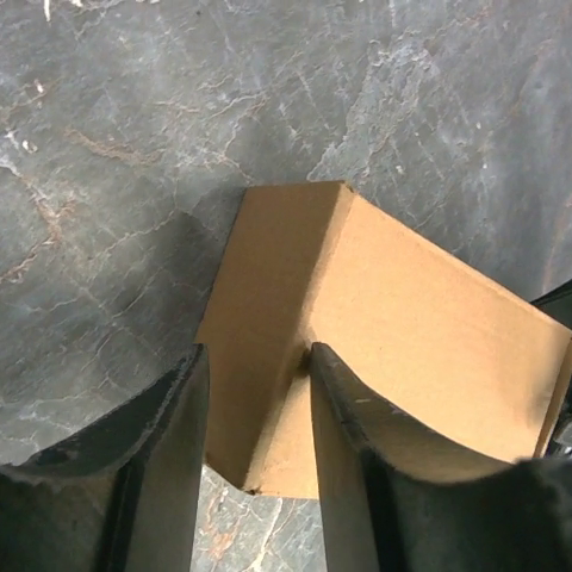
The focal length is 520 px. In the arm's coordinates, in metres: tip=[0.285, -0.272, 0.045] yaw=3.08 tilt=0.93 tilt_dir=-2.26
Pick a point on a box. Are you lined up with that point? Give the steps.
Box: pixel (334, 279)
Where the gripper would land if it went straight down: (246, 348)
Gap right in the picture ≈ 0.022 m
Gap up in the picture ≈ 0.020 m
Picture right, in the arm's axes = (cos(yaw), sin(yaw)) = (cos(3.08), sin(3.08)) = (-0.998, 0.062)
Picture up, in the arm's axes = (-sin(yaw), cos(yaw)) = (-0.062, -0.998)
Move = gap right * picture right + gap up * picture up = 0.022 * (-0.998, 0.062) + 0.020 * (-0.062, -0.998) = (-0.023, -0.019) m
New position = tip + move = (0.285, -0.272) + (-0.023, -0.019) = (0.262, -0.291) m
Distance to move = sqrt((-0.023)^2 + (-0.019)^2) = 0.030 m
Lined up (within 0.02 m)? 0.030 >= 0.02, so no
